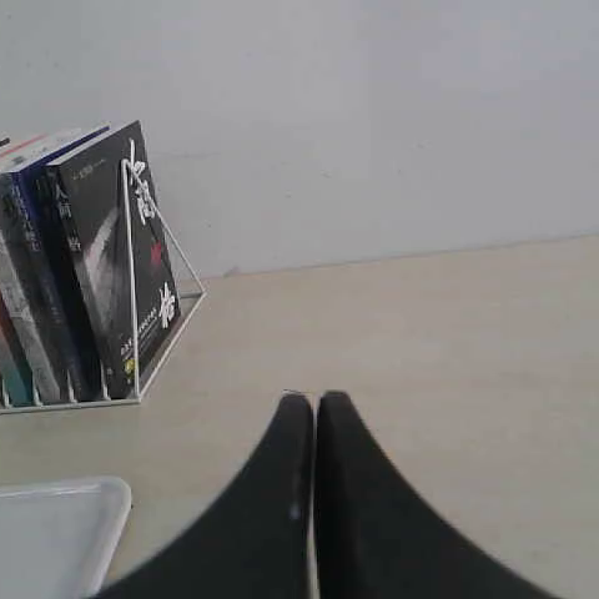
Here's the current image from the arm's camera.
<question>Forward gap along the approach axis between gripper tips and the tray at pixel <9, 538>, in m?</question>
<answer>0.217 m</answer>
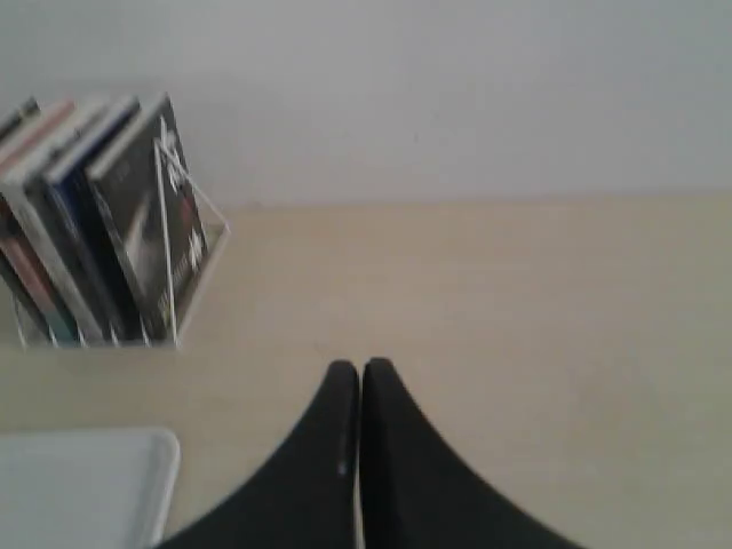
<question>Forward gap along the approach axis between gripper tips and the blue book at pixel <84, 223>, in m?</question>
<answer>0.330 m</answer>
